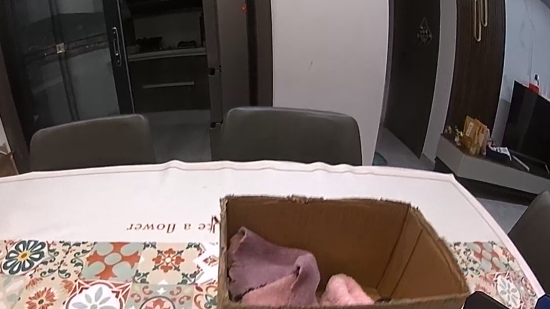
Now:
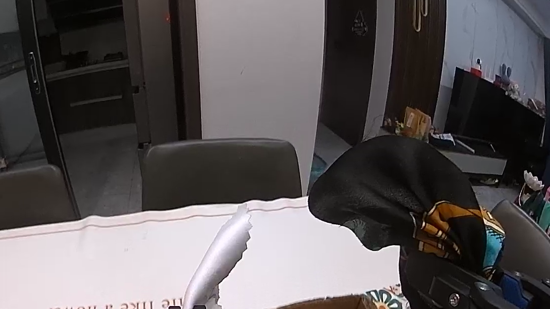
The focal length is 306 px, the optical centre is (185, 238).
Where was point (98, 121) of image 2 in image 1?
[168, 105]
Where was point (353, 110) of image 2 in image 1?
[415, 117]
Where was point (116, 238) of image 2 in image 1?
[195, 179]
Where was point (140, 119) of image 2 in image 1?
[214, 101]
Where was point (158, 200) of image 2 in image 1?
[234, 155]
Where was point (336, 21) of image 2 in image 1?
[401, 28]
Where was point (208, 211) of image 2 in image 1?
[279, 166]
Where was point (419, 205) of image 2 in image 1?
moved
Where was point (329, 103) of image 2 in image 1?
[393, 109]
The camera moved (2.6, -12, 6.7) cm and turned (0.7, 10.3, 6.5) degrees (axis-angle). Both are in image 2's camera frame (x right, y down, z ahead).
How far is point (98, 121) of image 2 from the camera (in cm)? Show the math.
In image 1: (168, 105)
Lens distortion: too large to triangulate
Estimated depth ≈ 316.2 cm
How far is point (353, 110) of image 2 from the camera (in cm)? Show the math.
In image 1: (415, 117)
Lens distortion: too large to triangulate
Estimated depth ≈ 259.9 cm
